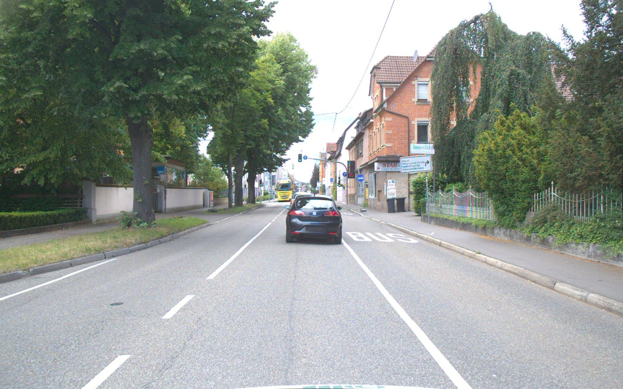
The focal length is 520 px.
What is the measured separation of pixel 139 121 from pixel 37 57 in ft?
11.8

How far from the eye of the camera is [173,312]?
689 cm

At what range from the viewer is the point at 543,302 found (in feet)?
25.1

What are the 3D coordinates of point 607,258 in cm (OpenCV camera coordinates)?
(604, 132, 1087)

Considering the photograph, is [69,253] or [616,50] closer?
[616,50]

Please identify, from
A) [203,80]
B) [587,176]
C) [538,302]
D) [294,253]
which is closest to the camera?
[538,302]

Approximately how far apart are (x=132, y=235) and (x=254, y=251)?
15.1ft

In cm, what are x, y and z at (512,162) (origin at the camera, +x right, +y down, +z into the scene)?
(561, -78, 1497)

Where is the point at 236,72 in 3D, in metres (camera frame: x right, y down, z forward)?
(-2.60, -3.67, 17.00)

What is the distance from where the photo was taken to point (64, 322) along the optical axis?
260 inches

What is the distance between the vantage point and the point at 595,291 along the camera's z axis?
7.93 m

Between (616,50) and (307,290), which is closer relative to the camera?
(307,290)

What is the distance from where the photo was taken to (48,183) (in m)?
23.9

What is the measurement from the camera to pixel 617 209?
10720mm

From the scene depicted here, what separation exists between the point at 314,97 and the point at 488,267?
4836cm

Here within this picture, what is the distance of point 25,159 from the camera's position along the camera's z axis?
20797 mm

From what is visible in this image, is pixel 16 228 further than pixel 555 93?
Yes

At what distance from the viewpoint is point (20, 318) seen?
688cm

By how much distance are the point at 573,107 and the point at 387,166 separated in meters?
26.6

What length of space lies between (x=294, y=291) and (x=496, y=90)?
20.4 meters

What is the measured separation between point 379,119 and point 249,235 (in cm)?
2680

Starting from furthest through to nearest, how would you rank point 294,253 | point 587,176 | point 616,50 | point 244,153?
point 244,153 > point 294,253 > point 587,176 > point 616,50

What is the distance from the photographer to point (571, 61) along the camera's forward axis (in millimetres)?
12291
